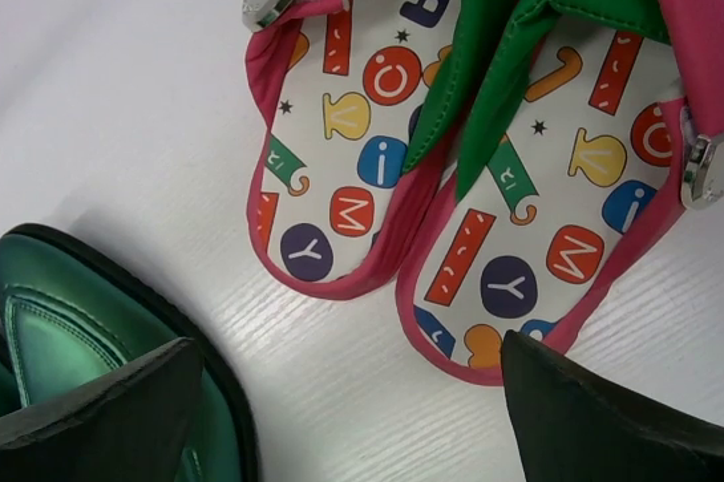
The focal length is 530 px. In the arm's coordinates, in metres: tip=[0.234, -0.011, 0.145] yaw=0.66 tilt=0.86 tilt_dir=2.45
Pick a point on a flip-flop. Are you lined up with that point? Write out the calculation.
Flip-flop: pixel (587, 146)
Going straight down, the gripper lands at: (405, 314)
Error right in the image ≈ 0.075 m
Error up in the image ≈ 0.069 m
Image right, in the arm's axes = (cos(yaw), sin(yaw)) = (cos(0.66), sin(0.66)) = (0.790, 0.613)
Image up, in the arm's axes = (-sin(yaw), cos(yaw)) = (-0.613, 0.790)
Move = error right · image right + error up · image up = 0.075 · (0.790, 0.613) + 0.069 · (-0.613, 0.790) = (0.017, 0.100) m
New position = tip + move = (0.234, -0.011) + (0.017, 0.100) = (0.251, 0.089) m
Distance to move = √(0.017² + 0.100²) = 0.101 m
Lined up (within 0.02 m)? 0.101 ≥ 0.02, so no
